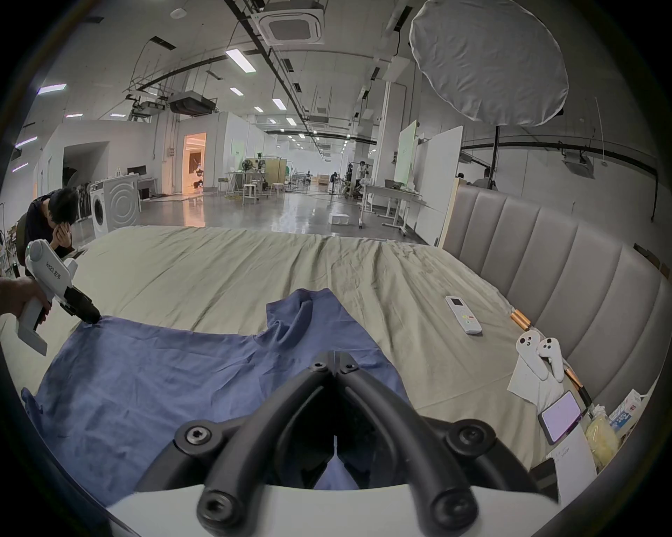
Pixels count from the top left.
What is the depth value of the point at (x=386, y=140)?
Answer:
15.7ft.
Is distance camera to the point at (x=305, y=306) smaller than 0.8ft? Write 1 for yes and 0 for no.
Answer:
0
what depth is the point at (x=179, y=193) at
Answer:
17.5ft.
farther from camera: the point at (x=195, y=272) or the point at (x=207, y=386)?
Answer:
The point at (x=195, y=272).
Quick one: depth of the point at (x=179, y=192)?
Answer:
17.5ft.
